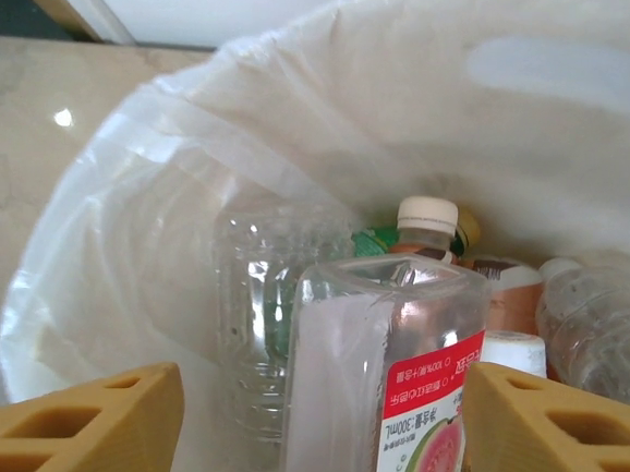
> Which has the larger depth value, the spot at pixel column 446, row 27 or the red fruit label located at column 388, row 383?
spot at pixel column 446, row 27
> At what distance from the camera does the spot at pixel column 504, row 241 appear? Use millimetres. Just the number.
284
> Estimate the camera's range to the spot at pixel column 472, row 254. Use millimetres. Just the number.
298
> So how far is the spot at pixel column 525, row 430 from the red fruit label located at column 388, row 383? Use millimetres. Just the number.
68
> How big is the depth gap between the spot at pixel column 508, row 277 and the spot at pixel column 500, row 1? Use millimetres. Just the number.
108
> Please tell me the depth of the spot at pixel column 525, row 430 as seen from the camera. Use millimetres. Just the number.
64
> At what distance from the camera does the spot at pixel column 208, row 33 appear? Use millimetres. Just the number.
565
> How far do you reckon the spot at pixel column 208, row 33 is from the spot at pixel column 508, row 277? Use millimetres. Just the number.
501
